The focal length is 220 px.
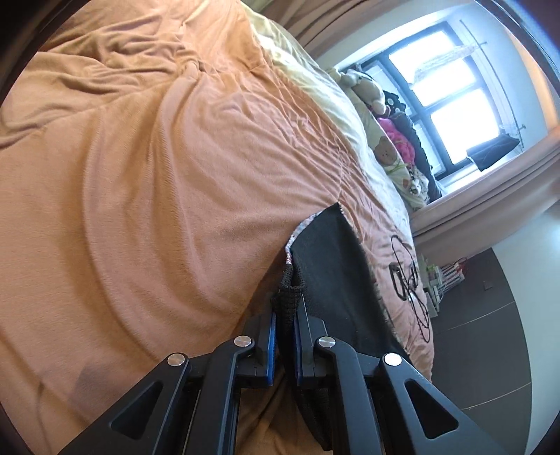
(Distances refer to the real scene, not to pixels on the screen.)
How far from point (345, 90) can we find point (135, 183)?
133.0cm

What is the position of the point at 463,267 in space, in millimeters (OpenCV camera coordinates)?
(1558, 219, 1326)

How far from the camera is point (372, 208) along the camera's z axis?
61.1 centimetres

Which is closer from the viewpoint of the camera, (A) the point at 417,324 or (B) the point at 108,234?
(B) the point at 108,234

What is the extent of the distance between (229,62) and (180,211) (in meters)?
0.446

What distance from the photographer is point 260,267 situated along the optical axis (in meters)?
0.221

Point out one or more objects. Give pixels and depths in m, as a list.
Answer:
- fuzzy orange blanket (147, 195): 0.154 m

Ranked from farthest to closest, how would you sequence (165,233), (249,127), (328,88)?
(328,88)
(249,127)
(165,233)

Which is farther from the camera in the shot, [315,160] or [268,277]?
[315,160]

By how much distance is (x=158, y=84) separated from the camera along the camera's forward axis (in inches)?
7.75

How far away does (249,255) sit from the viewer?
0.705 feet

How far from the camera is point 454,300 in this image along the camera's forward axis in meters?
1.322

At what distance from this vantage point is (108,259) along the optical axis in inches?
4.51

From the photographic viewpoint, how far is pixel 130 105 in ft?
0.533

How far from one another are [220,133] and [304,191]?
0.158 meters

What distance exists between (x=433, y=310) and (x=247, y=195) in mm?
1729

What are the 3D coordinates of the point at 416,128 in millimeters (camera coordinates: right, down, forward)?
(1397, -1163, 1655)

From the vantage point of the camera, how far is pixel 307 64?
0.717 metres
